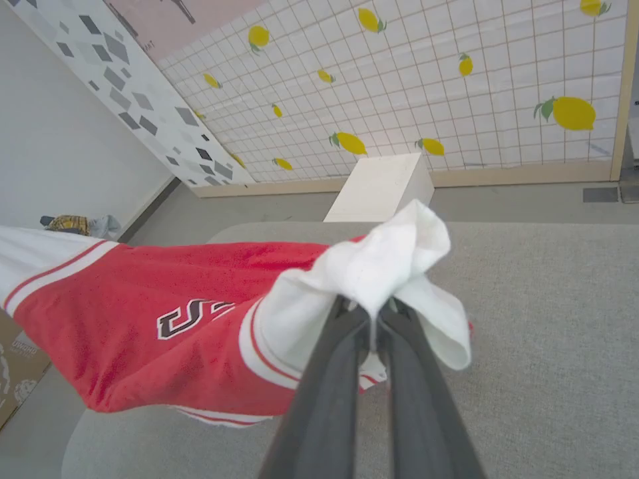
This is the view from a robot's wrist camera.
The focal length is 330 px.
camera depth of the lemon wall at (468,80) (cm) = 68.8
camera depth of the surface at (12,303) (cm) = 26.3
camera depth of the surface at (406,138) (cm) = 89.3
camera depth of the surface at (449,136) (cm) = 82.0
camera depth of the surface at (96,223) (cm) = 150.5
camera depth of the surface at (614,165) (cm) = 65.7
